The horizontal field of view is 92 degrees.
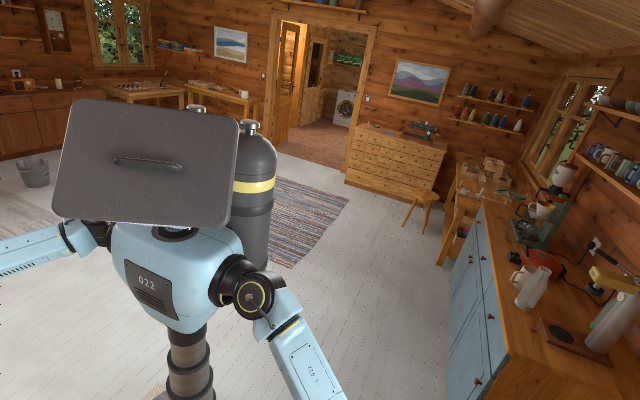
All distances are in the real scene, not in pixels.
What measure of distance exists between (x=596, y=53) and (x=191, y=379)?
144.75 inches

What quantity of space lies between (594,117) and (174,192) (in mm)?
2851

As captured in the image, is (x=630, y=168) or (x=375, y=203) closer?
(x=630, y=168)

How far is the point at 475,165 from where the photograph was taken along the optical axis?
418.2cm

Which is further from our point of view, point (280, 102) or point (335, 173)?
point (280, 102)

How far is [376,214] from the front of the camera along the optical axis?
3885 mm

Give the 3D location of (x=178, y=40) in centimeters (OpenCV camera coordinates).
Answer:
(-243.1, -274.0, 527.6)

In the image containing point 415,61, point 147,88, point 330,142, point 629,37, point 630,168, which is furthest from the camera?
point 330,142

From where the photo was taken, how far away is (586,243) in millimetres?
1845

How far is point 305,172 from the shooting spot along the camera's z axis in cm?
474.1

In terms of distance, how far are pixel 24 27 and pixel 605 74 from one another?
5946mm

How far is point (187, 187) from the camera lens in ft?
1.75

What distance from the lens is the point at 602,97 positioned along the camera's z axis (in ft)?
6.26

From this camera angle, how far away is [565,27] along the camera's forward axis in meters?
2.35

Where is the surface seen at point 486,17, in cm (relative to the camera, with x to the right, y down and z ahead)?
(115.1, -126.1, 212.3)

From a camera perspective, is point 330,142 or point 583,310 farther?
point 330,142

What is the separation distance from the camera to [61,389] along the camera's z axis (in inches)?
62.76

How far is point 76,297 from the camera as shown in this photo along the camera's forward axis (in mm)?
2099

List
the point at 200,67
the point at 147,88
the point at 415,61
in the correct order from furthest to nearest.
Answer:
the point at 200,67 → the point at 147,88 → the point at 415,61

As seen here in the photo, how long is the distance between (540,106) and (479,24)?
69.24 inches

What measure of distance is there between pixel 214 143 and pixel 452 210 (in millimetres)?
3924

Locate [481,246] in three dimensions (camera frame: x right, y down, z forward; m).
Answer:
(1.106, 0.318, 2.103)

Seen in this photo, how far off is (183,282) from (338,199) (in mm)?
3478
